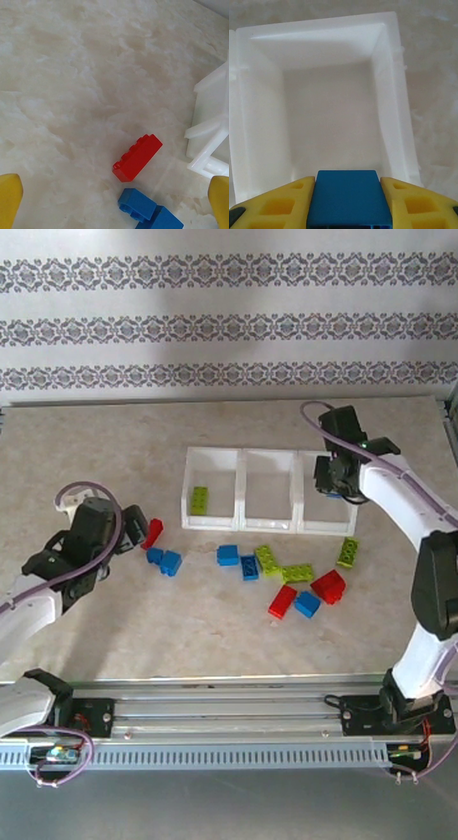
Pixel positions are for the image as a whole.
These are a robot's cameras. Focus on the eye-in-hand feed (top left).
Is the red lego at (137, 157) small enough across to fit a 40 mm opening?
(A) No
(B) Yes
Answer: B
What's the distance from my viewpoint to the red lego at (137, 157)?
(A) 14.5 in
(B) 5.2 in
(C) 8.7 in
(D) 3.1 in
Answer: C
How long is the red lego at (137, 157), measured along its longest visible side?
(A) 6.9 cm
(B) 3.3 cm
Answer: A
